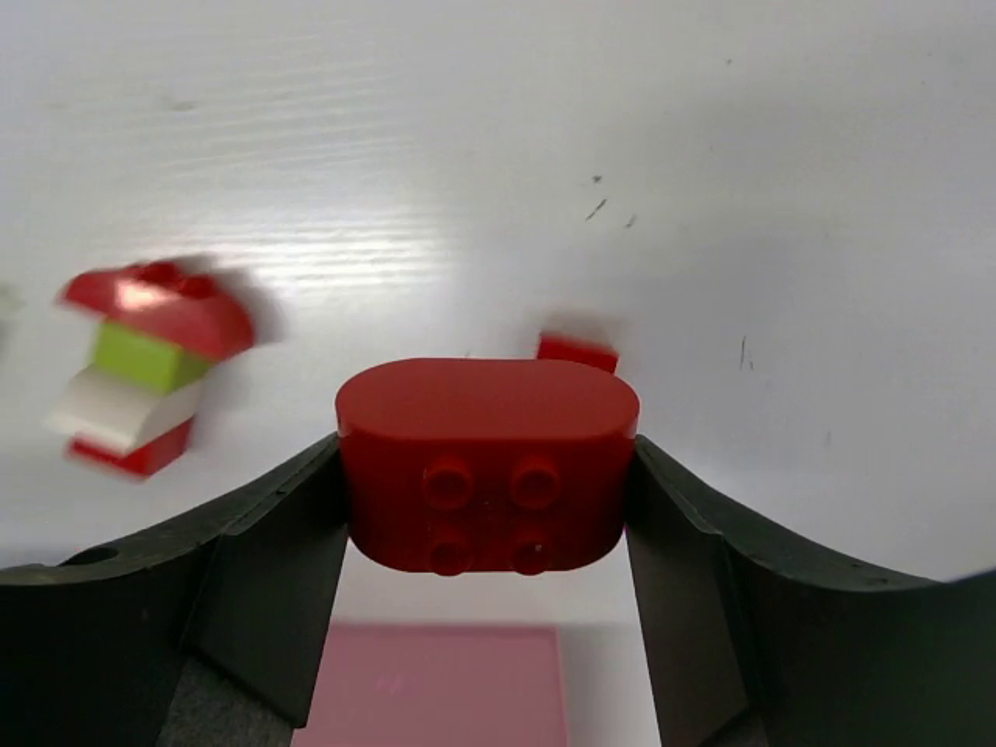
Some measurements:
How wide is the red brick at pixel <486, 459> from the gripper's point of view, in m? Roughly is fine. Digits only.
0.06
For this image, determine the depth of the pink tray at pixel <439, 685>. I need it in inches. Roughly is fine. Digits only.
10
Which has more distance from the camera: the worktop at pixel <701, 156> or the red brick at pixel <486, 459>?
worktop
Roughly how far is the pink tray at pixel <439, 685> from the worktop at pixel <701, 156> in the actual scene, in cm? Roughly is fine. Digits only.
24
